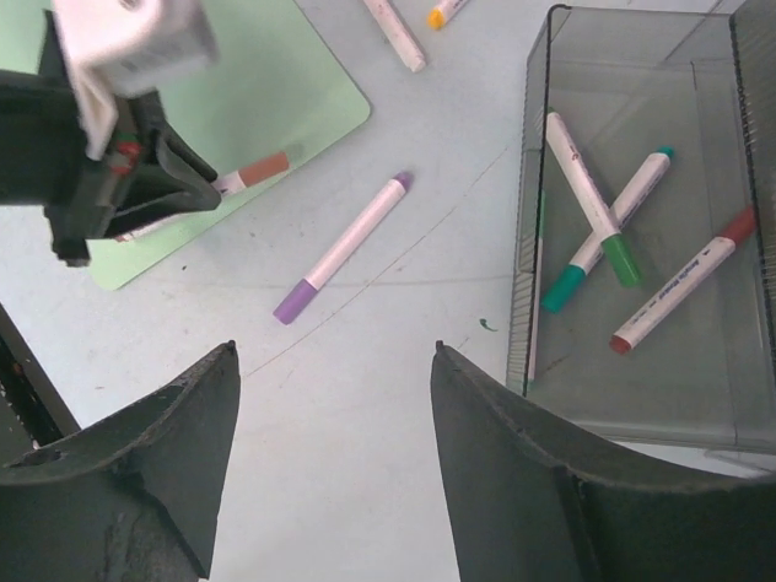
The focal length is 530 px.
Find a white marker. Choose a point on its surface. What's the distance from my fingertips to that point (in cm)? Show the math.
Where the fingertips would meet: pixel (334, 355), depth ≈ 14.9 cm
White marker: pixel (394, 189), depth ≈ 33.9 cm
Forward = object depth - fingertip depth = 33.9 - 14.9 = 19.0 cm
Right of the fingertips ≈ 3.7 cm
Down from the fingertips ≈ -8.4 cm
Distance = √(forward² + right² + down²) = √(19.0² + 3.7² + (-8.4)²) = 21.1 cm
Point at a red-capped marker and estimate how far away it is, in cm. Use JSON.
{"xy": [698, 269], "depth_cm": 30.8}
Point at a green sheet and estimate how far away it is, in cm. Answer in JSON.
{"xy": [275, 101], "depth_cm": 36.0}
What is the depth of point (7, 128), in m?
0.205
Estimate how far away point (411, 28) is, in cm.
36.0
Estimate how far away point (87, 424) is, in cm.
34.6
